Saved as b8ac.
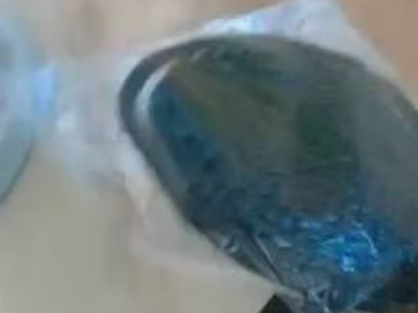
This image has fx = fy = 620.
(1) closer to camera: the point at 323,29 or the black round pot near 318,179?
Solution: black round pot near 318,179
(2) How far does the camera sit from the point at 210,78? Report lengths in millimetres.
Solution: 138
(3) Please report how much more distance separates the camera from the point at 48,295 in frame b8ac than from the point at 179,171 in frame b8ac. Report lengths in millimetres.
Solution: 78
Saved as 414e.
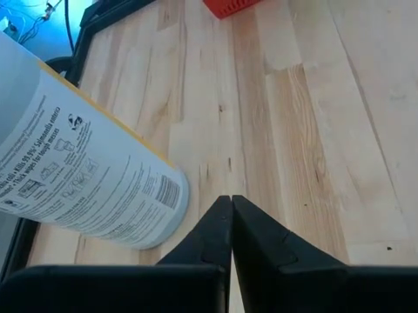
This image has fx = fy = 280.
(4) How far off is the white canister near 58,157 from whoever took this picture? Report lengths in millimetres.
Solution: 175
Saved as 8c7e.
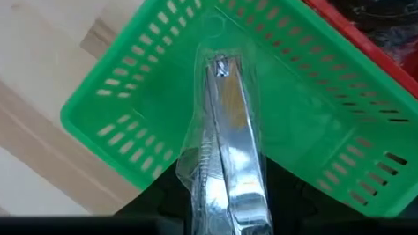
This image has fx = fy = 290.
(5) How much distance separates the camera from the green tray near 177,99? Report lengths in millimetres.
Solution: 185
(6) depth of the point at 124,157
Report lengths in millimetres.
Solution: 141
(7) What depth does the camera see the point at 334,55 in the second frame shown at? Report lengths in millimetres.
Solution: 301
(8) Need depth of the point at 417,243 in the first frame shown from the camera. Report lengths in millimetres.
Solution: 113
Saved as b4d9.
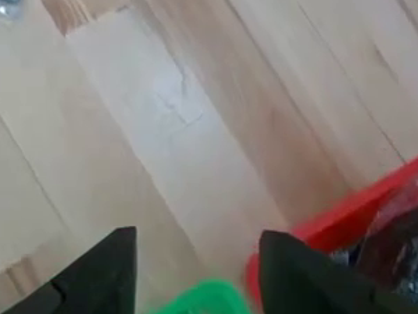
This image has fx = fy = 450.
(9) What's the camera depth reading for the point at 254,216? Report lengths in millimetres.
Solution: 213
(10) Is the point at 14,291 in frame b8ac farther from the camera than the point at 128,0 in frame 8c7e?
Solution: Yes.
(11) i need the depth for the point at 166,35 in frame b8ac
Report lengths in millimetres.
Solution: 228
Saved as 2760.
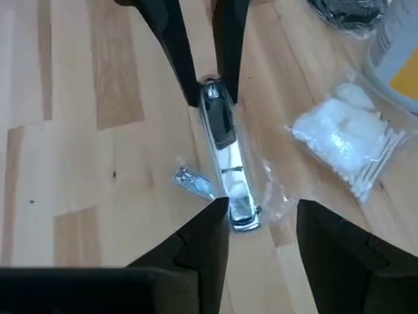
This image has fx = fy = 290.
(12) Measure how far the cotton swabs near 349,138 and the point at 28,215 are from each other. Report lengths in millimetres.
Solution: 282
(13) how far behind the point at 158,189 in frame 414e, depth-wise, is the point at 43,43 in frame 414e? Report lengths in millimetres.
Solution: 2961
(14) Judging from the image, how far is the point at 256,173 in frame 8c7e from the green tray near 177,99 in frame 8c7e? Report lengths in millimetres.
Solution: 113
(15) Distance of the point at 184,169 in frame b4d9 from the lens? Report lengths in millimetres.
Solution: 210
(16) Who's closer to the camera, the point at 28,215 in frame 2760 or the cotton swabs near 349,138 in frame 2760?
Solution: cotton swabs near 349,138 in frame 2760
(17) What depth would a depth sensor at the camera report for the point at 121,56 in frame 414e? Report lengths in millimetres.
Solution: 517
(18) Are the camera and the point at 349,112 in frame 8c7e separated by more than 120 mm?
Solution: Yes.
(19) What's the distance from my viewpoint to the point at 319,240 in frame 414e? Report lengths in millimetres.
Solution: 227
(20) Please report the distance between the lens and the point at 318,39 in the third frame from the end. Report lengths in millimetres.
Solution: 132
